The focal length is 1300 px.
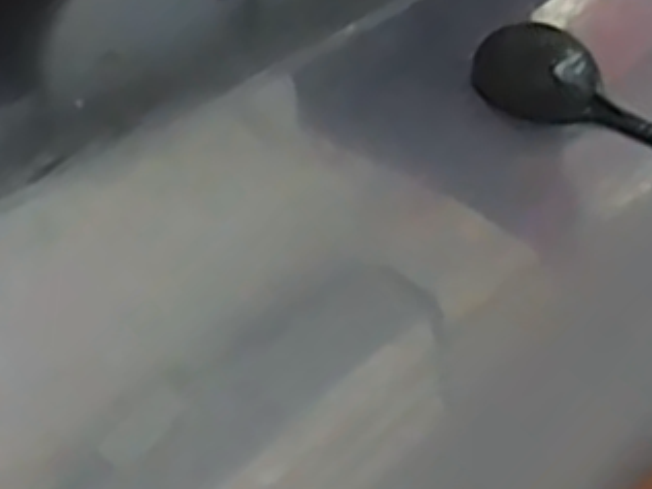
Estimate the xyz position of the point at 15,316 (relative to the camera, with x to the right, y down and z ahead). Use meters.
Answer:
(-0.098, 0.022, 0.420)

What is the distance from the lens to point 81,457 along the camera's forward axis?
1.253ft

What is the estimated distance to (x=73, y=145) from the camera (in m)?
0.471

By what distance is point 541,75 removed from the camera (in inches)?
18.54

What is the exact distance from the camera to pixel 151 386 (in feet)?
1.293

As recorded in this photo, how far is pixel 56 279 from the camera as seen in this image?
0.425m

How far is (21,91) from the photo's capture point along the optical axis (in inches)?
22.43

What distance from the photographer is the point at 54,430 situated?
1.278 feet

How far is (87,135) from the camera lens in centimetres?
47.4

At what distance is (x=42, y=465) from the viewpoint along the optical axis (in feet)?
1.252
